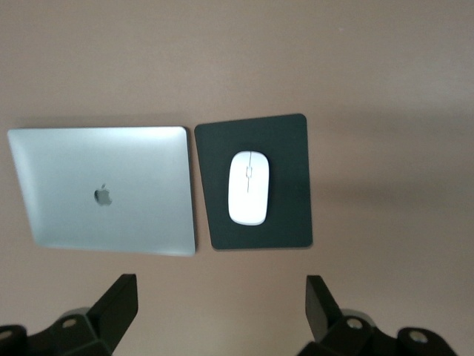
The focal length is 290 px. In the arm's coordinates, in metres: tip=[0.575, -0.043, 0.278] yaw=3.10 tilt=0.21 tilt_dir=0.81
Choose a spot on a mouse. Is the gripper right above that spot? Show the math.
Mouse: pixel (249, 187)
Where the gripper would land: (257, 180)
Gap right in the image ≈ -0.013 m
Gap up in the image ≈ -0.012 m
Image right, in the arm's axes = (cos(yaw), sin(yaw)) = (cos(3.10), sin(3.10)) = (-0.999, 0.042)
Image up, in the arm's axes = (-sin(yaw), cos(yaw)) = (-0.042, -0.999)
Move = gap right * image right + gap up * image up = -0.013 * (-0.999, 0.042) + (-0.012) * (-0.042, -0.999) = (0.013, 0.011) m
New position = tip + move = (0.575, -0.043) + (0.013, 0.011) = (0.588, -0.032) m
Length of the move = sqrt(0.013^2 + 0.011^2) = 0.017 m
Lined up (within 0.02 m)? 0.017 < 0.02, so yes
